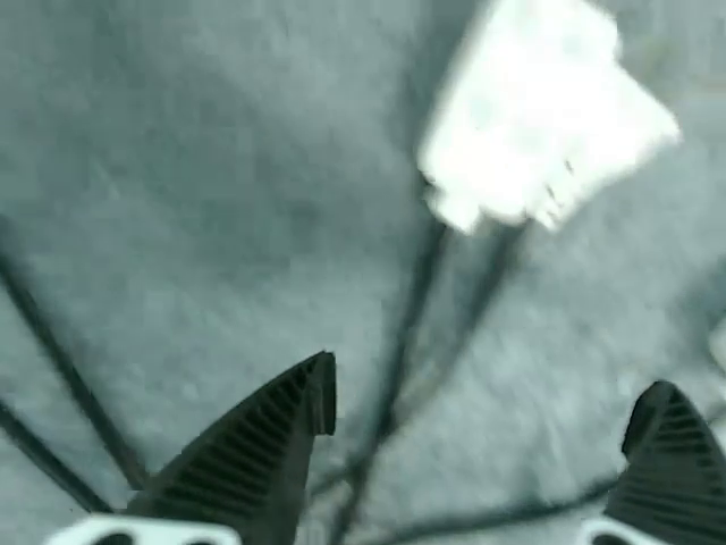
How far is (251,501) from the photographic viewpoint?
0.084m

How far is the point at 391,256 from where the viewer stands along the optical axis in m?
0.147

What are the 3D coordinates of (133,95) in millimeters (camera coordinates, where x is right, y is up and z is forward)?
(-67, 49, 142)

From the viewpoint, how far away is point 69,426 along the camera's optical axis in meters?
0.164

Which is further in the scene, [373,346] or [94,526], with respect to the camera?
[373,346]

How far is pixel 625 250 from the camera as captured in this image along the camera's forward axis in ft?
0.468

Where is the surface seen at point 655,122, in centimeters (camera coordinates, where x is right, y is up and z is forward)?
(6.7, 3.6, 12.3)

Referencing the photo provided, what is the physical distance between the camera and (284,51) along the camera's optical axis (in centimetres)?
13.7

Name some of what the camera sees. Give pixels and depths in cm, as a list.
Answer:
- white square-cornered block (545, 114): 11.9 cm

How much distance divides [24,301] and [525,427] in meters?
0.157

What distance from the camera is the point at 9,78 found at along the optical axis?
143mm

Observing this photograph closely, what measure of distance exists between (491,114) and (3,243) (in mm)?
145

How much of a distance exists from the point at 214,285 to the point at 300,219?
3.3cm

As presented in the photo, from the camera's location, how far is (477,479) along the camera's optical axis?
0.159 metres

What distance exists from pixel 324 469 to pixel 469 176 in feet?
0.330

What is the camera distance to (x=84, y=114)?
5.65 inches

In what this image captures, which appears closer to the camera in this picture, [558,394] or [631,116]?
[631,116]

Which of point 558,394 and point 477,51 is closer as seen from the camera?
point 477,51
